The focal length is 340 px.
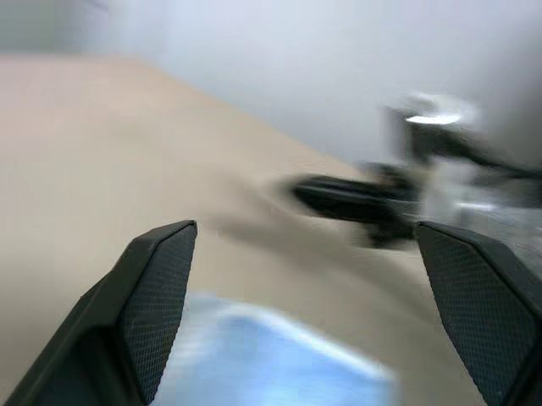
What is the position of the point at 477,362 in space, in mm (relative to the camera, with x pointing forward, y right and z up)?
(73, 46, -35)

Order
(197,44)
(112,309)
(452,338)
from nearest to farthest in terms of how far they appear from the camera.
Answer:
(112,309) < (452,338) < (197,44)

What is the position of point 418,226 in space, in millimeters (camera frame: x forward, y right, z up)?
(102, 45, -7)

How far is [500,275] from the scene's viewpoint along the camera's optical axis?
0.219ft

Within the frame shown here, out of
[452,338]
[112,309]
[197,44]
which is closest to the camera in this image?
[112,309]

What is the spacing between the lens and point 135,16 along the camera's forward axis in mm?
804

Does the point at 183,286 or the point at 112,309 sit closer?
the point at 112,309

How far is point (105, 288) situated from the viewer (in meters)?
0.064

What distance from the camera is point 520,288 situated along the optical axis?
63 mm

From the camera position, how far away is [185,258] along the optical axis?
0.095 metres

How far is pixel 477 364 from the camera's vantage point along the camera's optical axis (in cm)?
7.3

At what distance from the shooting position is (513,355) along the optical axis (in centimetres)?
6.3

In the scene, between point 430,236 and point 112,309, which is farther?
point 430,236

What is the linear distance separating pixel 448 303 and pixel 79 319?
8.4cm

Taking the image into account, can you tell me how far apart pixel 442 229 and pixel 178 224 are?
74mm

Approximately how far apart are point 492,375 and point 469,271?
0.022 metres

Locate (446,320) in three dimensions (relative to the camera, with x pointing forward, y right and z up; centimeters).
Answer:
(8.8, 4.6, -3.1)

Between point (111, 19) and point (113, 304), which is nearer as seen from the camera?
point (113, 304)

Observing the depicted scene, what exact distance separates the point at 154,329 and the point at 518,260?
80 mm

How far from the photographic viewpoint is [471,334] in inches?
2.96

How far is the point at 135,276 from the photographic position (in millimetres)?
65

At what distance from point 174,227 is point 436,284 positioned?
0.244 ft
